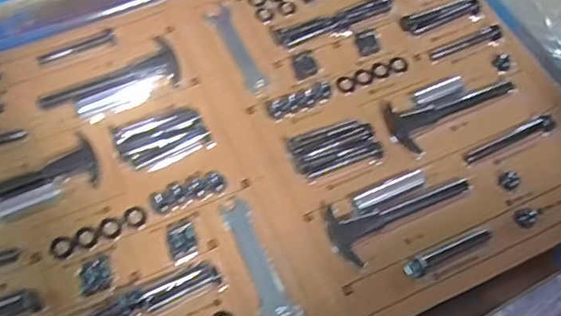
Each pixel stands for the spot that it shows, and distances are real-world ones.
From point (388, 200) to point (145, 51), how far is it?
28.2 centimetres

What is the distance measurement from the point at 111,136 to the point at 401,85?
0.284 metres

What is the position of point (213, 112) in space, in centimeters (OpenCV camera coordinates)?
(-6.3, -4.2, 53.9)

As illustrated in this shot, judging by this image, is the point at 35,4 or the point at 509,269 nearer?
the point at 509,269

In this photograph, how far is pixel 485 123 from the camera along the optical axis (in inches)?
21.90

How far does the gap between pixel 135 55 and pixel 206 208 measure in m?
0.186

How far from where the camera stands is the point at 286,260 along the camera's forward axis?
471 millimetres

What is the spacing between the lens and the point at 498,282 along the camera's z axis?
0.500 m

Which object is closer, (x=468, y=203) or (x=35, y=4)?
(x=468, y=203)

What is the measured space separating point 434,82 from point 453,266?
0.189m

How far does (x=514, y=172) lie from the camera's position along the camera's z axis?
1.716 ft

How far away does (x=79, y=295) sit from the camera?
17.69 inches

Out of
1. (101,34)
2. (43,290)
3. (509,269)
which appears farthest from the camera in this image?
(101,34)

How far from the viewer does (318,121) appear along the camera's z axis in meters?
0.543

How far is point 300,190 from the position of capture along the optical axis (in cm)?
50.4

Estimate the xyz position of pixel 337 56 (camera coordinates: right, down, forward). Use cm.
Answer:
(5.8, -10.3, 58.4)

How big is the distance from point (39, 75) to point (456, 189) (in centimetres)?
40.7

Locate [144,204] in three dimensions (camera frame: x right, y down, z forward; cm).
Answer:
(-11.8, 4.0, 49.3)

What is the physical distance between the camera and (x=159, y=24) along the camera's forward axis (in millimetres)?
589

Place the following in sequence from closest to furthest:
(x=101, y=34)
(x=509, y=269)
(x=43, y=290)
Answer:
(x=43, y=290) < (x=509, y=269) < (x=101, y=34)

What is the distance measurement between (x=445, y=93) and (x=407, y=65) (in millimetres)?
51

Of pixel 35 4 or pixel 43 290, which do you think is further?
pixel 35 4

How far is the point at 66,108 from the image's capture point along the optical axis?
1.752 feet
